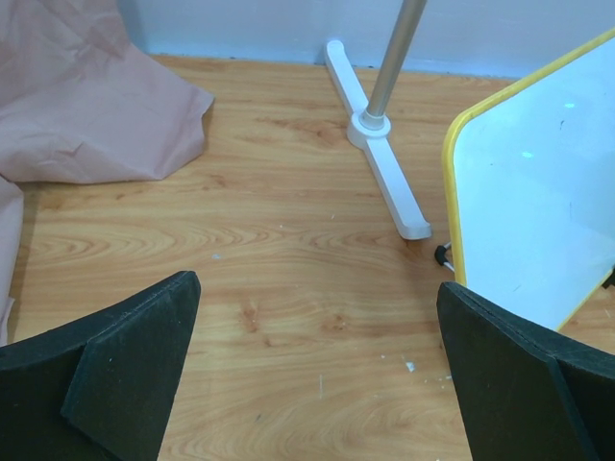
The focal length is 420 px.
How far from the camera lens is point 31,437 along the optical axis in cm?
6.6

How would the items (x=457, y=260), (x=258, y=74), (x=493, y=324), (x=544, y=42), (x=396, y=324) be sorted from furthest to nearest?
(x=544, y=42) > (x=258, y=74) > (x=396, y=324) > (x=457, y=260) > (x=493, y=324)

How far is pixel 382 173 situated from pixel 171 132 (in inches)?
10.65

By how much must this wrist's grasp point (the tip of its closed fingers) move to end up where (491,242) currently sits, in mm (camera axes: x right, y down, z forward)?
(134, -11, 157)

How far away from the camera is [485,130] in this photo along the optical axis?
0.873 ft

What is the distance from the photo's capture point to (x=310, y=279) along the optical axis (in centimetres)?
45.1

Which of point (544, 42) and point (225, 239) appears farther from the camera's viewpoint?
point (544, 42)

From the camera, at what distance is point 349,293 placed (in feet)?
1.47

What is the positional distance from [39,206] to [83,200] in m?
0.04

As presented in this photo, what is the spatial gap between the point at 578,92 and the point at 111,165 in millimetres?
459

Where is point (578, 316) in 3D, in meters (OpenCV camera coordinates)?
(0.314, 0.100, 0.467)

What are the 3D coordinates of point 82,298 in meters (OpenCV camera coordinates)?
(-0.221, 0.066, 0.409)

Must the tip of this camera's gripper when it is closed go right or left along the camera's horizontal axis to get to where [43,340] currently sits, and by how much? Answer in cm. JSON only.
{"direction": "left", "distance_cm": 5.8}

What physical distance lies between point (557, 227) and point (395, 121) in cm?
31.1

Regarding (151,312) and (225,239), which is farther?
(225,239)

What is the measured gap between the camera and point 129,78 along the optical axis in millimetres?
545

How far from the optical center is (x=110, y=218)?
1.512 ft

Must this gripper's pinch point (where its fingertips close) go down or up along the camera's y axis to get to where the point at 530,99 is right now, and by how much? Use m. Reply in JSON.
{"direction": "up", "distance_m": 0.112}

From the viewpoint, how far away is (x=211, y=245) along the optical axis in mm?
458

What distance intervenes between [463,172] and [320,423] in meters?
0.25

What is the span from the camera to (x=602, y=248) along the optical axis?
0.43 m

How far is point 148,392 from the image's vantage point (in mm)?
109

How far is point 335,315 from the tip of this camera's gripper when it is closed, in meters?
0.29

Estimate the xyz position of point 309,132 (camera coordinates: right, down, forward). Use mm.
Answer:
(4, -136, 577)

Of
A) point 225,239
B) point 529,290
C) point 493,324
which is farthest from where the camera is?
point 225,239

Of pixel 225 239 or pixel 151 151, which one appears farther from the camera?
pixel 151 151

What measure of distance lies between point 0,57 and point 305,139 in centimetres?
33.5
